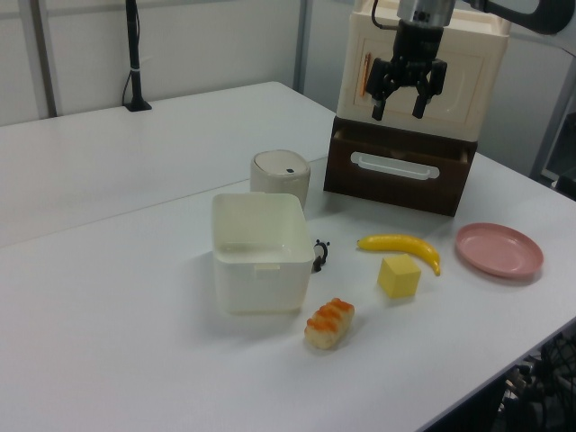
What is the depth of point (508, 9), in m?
0.664
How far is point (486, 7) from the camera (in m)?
0.685
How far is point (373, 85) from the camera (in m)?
0.947
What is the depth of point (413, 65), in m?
0.937
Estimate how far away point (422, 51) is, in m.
0.900
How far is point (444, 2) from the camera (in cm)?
85.6
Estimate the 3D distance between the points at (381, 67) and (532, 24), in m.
0.297
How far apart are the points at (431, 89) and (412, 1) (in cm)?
18.1
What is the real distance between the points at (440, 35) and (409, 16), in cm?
6.5
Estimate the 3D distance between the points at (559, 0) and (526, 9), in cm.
3.7
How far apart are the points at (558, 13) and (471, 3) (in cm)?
11.3
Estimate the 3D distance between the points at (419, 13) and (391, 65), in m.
0.095
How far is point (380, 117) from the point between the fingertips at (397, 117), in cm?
4.9
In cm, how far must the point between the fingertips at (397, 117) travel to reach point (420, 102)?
5.2
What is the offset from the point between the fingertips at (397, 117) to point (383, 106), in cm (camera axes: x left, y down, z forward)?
3.2, -1.1, -4.1
